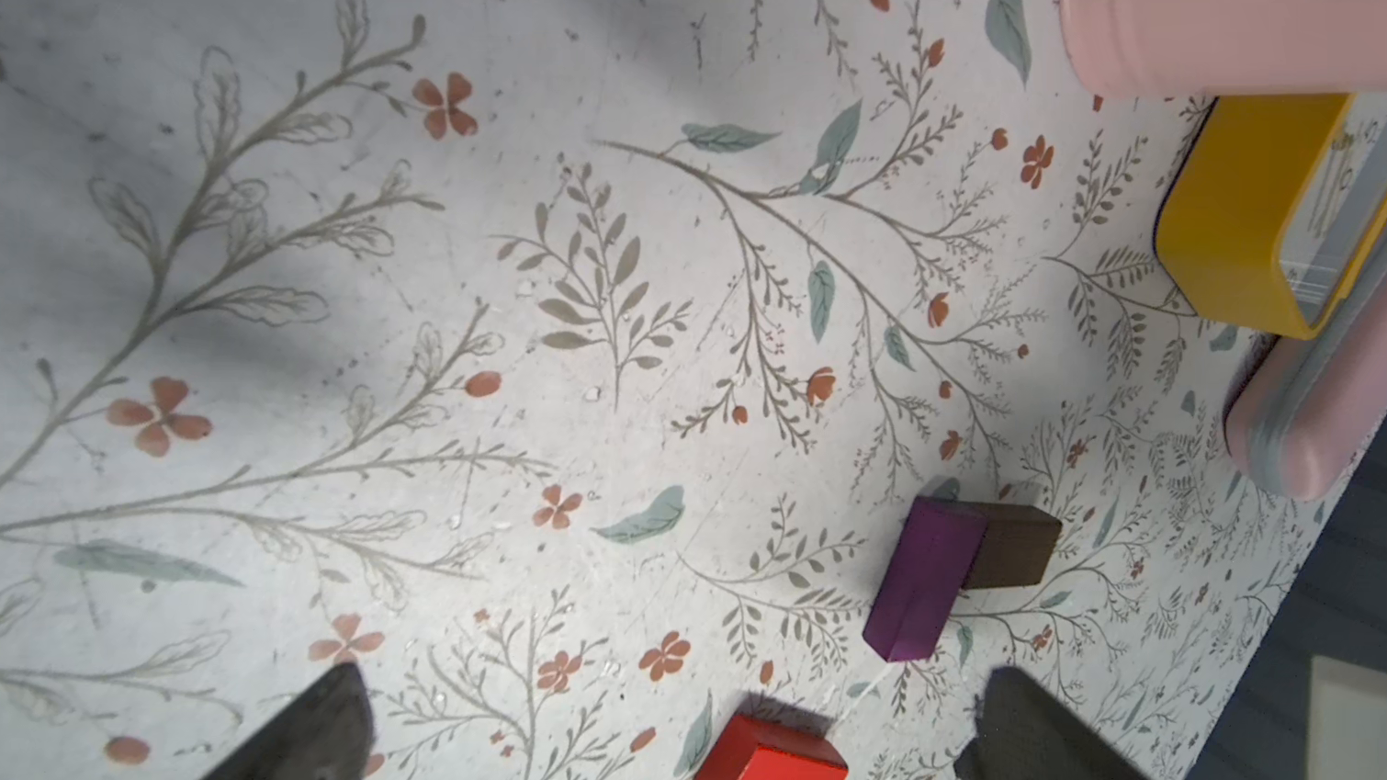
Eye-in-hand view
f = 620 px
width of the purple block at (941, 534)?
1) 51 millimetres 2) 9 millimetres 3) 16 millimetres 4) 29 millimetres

4

